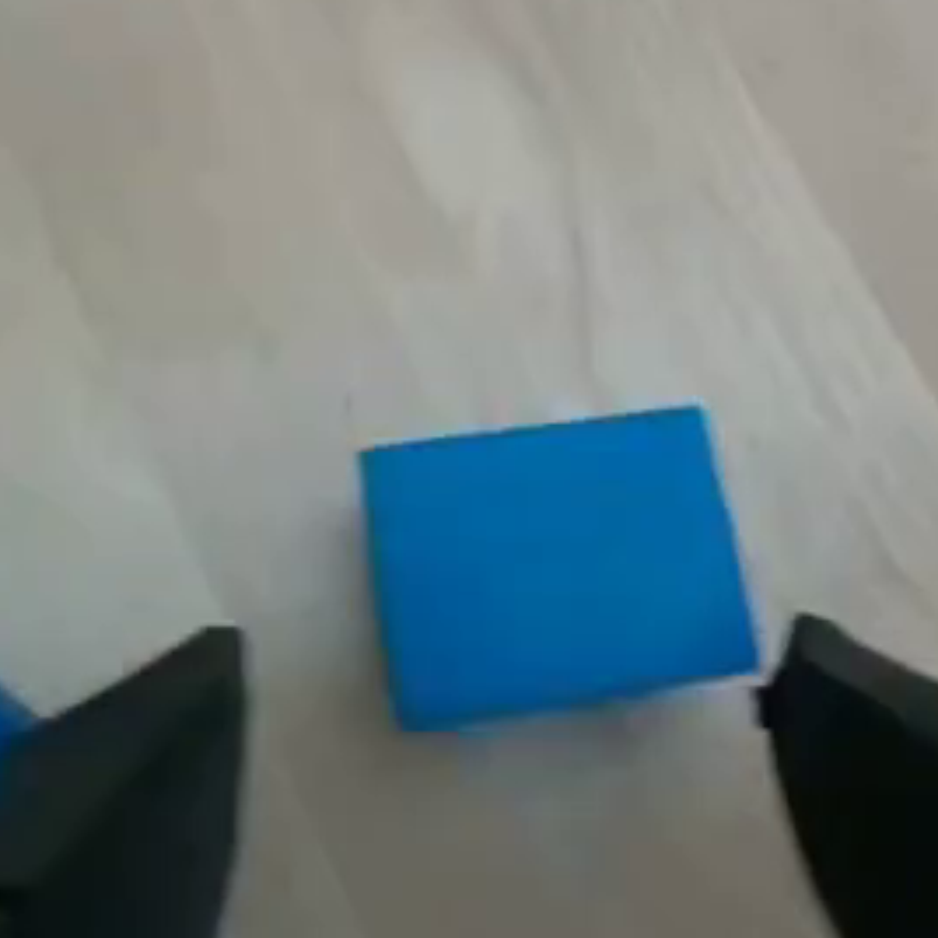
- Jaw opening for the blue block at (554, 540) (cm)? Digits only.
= 4
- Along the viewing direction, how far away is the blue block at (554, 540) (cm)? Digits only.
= 12
